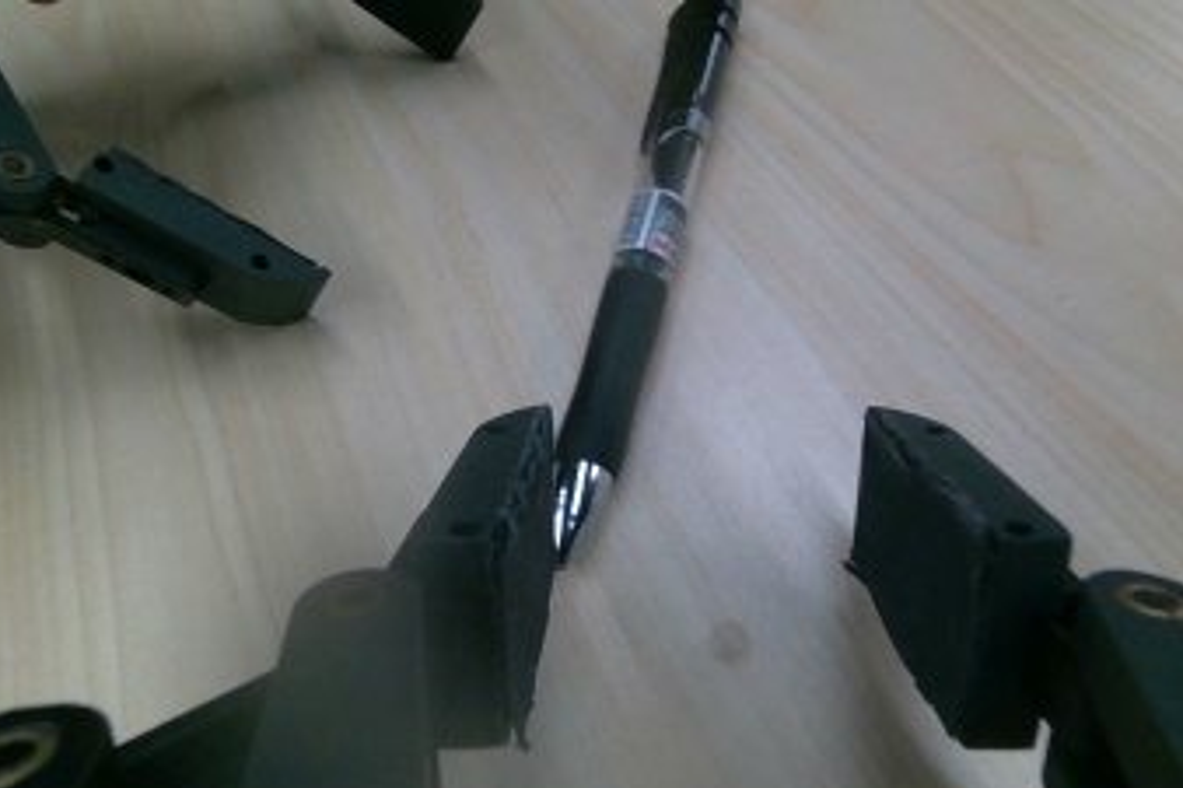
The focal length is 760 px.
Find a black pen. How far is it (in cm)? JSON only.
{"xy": [614, 344], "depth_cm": 13.0}
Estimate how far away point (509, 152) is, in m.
0.172
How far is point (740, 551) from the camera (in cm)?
12.1
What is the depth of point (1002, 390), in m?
0.128
